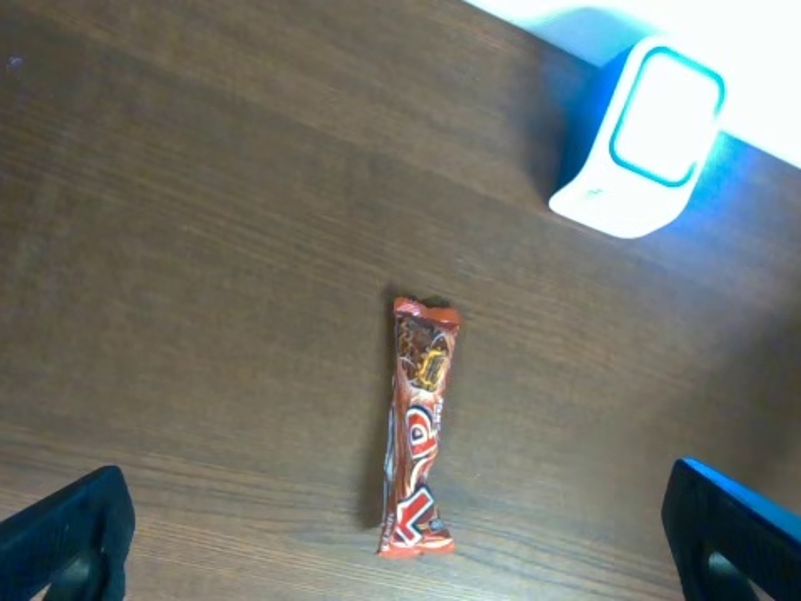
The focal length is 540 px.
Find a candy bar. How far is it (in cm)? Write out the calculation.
Position in the image: (418, 424)
Edges: (415, 554), (430, 299)
Size in pixels = sqrt((430 - 415)^2 + (554 - 299)^2) = 255 px
Real size: about 17.5 cm
Depth = focal length * real size / size in pixels = 540 * 17.5 / 255 = 37.1 cm
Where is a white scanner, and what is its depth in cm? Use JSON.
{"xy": [643, 141], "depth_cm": 38.8}
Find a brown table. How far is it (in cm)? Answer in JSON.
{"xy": [169, 301], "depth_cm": 35.2}
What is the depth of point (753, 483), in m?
0.479
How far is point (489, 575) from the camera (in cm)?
39.7
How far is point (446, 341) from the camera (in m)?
0.385
